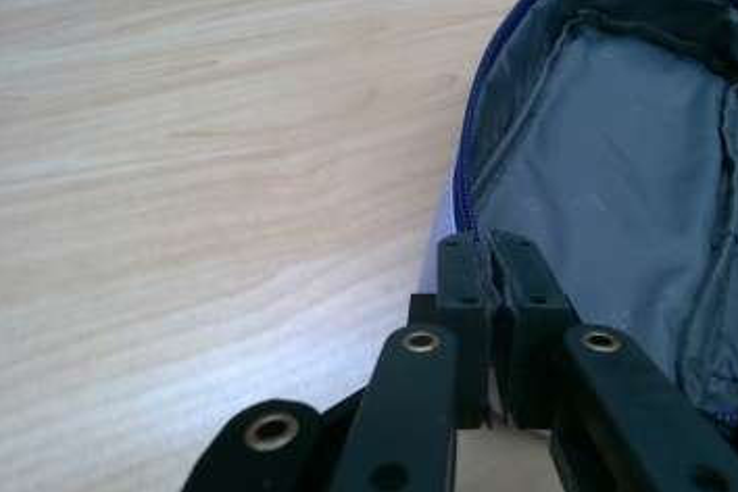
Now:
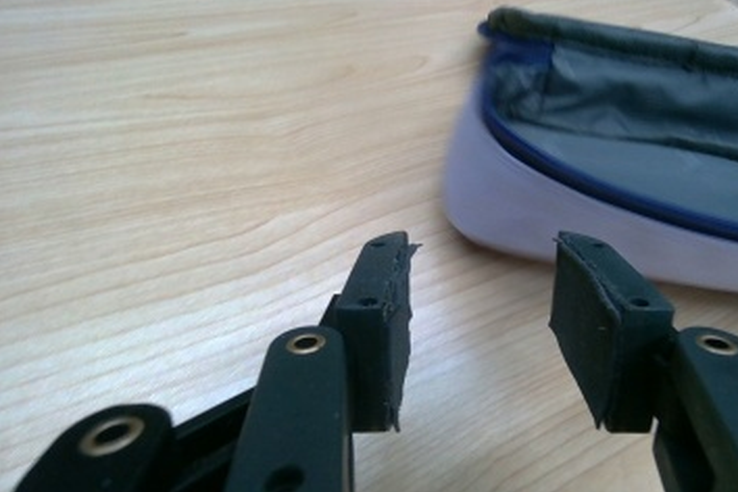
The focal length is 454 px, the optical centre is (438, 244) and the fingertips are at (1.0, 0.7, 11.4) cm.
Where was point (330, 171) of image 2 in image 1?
[342, 216]
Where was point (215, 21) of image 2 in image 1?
[247, 46]
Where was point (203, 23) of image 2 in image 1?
[235, 49]
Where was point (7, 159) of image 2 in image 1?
[48, 208]
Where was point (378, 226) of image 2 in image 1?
[384, 280]
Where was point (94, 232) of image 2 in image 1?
[115, 286]
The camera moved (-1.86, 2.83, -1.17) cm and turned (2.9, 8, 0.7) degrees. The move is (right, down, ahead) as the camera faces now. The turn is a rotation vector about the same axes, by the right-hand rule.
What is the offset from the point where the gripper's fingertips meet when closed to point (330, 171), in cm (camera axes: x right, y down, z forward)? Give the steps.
Same point in image 1: (342, 216)
Lens distortion: small
Corrected for the turn = (342, 216) rotated by (-2.9, -8, -0.7) degrees = (273, 240)
Shift in y = 240 - 171 = 69 px
Pixels from centre = 240 - 244 = -4 px
Depth = (focal length * move down - pixels from centre * move ahead) / shift = (454 * 2.83 - (-4) * (-1.17)) / 69 = (1284.82 - 4.68) / 69 = 1280.14 / 69 = 18.6 cm
Right of the camera = (x - centre x) * depth / focal length = (330 - 438) * 18.6 / 454 = -4.4 cm
Down from the camera = (y - centre y) * depth / focal length = (171 - 244) * 18.6 / 454 = -3.0 cm
From the fingertips = (right, down, depth) - fingertips = (-4.4, -3.0, 18.6) - (1.0, 0.7, 11.4) = (-5.4, -3.7, 7.2) cm
Would closing now pinch that exact spot? no
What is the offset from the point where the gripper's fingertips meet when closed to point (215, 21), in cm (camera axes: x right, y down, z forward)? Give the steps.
Same point in image 1: (247, 46)
Lens distortion: small
Corrected for the turn = (247, 46) rotated by (-2.9, -8, -0.7) degrees = (170, 62)
Shift in x = 170 - 215 = -45 px
Pixels from centre = 170 - 438 = -268 px
Depth = (focal length * move right - pixels from centre * move ahead) / shift = (454 * (-1.86) - (-268) * (-1.17)) / (-45) = (-844.44 - 313.56) / (-45) = -1158 / (-45) = 25.7 cm
Right of the camera ~ -12.8 cm
Down from the camera ~ -12.8 cm
From the fingertips = (right, down, depth) - fingertips = (-12.8, -12.8, 25.7) - (1.0, 0.7, 11.4) = (-13.8, -13.5, 14.3) cm
Would closing now pinch that exact spot? no
